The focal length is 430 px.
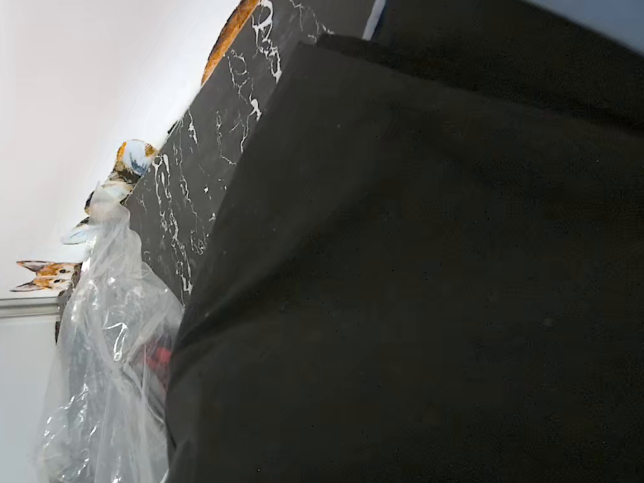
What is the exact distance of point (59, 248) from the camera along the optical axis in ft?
2.215

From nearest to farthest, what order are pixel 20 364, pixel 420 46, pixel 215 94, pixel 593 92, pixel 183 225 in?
pixel 593 92, pixel 420 46, pixel 215 94, pixel 183 225, pixel 20 364

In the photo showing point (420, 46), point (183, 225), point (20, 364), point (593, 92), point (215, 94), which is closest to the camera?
point (593, 92)

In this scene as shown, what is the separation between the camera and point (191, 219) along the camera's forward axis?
0.433 meters

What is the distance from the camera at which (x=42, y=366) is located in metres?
0.785

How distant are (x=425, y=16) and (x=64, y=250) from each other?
736mm

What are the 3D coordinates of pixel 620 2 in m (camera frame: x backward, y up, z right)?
(-0.126, 0.057, 0.073)

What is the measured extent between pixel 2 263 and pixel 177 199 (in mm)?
446

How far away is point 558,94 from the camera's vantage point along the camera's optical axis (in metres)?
0.129

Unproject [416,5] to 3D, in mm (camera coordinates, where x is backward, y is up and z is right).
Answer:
(-158, 78, 31)

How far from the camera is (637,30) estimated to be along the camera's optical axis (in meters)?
0.124

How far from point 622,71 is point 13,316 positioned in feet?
3.243

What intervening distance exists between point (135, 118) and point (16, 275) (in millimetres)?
460

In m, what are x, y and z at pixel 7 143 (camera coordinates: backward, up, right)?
(-0.425, 0.107, -0.367)

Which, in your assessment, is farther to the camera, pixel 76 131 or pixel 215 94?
pixel 76 131

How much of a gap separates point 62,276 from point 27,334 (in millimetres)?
151

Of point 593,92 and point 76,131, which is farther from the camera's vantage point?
point 76,131

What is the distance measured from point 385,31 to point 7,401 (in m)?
0.915

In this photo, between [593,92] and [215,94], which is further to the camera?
[215,94]

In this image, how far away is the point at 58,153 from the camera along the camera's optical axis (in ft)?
1.549

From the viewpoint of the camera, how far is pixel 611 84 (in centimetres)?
12.3

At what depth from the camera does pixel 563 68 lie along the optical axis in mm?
130

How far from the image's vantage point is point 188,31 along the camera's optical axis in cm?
39.4
